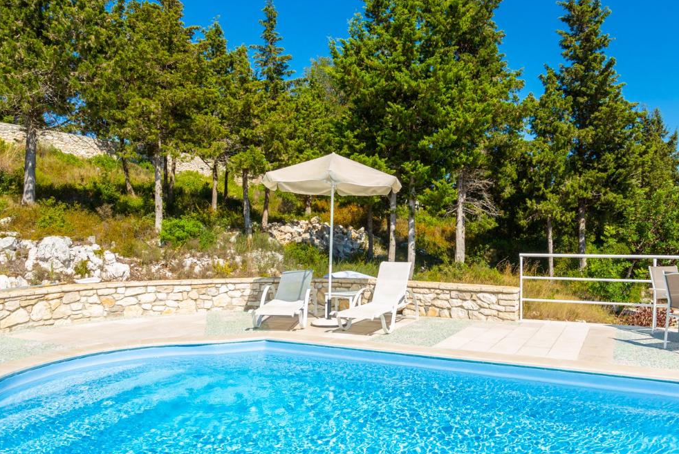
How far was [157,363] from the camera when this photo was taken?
6.63 meters

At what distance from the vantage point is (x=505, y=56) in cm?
1824

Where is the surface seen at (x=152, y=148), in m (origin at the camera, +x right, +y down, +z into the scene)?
(-5.45, -2.33, 14.84)

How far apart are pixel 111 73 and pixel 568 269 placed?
17043 millimetres

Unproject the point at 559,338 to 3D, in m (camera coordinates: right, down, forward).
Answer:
(3.34, 1.69, 7.11)

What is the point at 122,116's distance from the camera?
13868 mm

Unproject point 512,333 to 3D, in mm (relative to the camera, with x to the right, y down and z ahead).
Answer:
(2790, 1698, 7593)

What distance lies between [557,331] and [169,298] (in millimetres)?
6995

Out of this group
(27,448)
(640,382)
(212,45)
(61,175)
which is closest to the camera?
(27,448)

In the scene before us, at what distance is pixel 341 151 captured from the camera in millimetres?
14216

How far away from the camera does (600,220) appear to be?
20.4m

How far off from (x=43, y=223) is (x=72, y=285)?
420 cm

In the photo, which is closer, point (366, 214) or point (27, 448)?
point (27, 448)

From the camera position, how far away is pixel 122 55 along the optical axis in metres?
13.9

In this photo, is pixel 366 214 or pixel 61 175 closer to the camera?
pixel 61 175

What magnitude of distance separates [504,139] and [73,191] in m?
15.2

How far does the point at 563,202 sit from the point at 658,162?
24.0 feet

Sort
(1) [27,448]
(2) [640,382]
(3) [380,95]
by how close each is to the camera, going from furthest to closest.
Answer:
(3) [380,95] → (2) [640,382] → (1) [27,448]

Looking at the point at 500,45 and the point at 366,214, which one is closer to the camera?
the point at 500,45

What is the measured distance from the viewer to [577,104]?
802 inches

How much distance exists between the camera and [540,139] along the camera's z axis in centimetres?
1960

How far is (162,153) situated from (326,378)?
10559 mm

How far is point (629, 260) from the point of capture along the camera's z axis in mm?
19069
